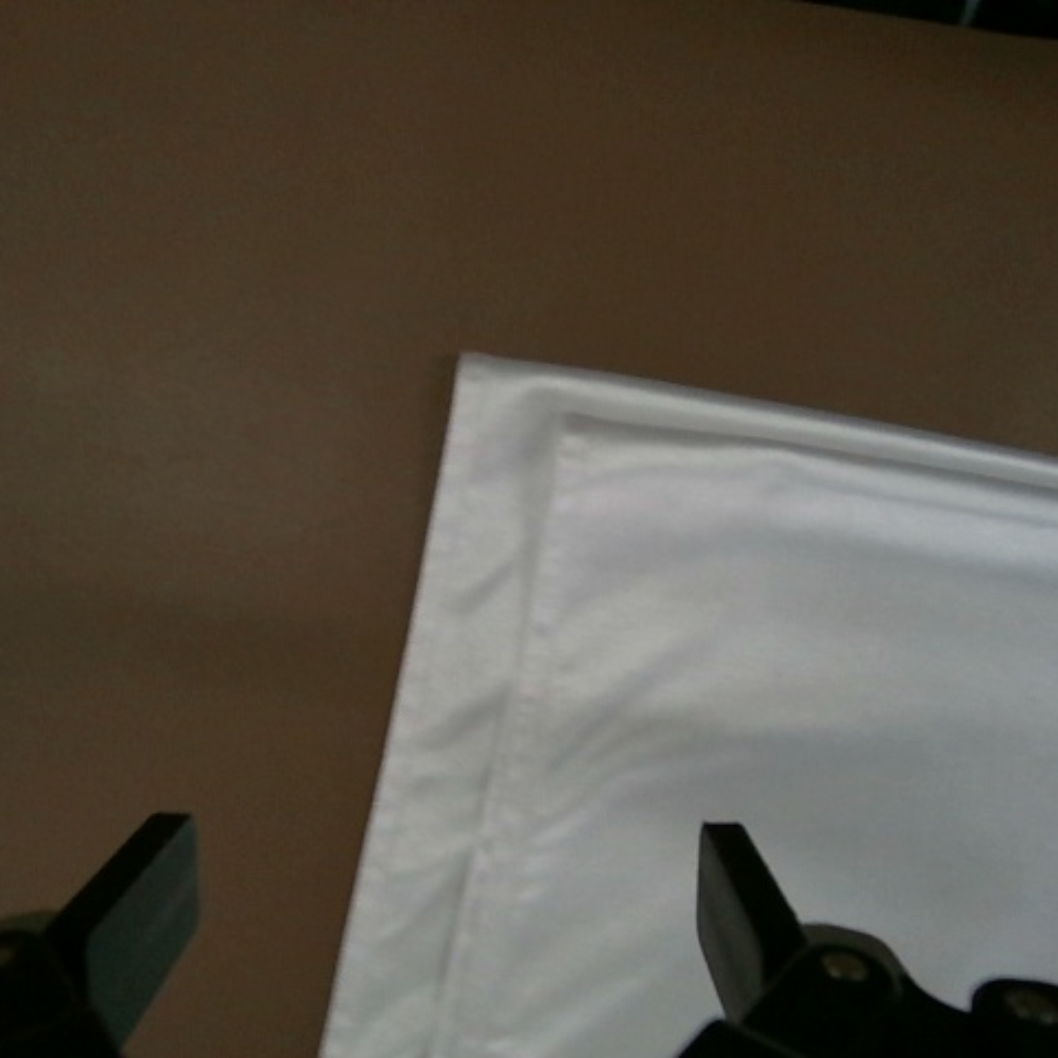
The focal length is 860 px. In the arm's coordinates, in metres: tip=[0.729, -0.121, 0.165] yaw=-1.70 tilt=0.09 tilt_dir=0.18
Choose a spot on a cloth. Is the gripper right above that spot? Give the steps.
Cloth: pixel (900, 651)
Going straight down, the gripper lands at: (489, 697)
Gap right in the image ≈ 0.157 m
Gap up in the image ≈ 0.015 m
Image right, in the arm's axes = (cos(yaw), sin(yaw)) = (cos(-1.70), sin(-1.70)) = (-0.129, -0.992)
Image up, in the arm's axes = (-sin(yaw), cos(yaw)) = (0.992, -0.129)
Move = gap right · image right + gap up · image up = 0.157 · (-0.129, -0.992) + 0.015 · (0.992, -0.129) = (-0.005, -0.158) m
Goal = tip + move = (0.729, -0.121) + (-0.005, -0.158) = (0.724, -0.279) m
Distance to move = √((-0.005)² + (-0.158)²) = 0.158 m
Lined up (within 0.02 m)? 0.158 ≥ 0.02, so no
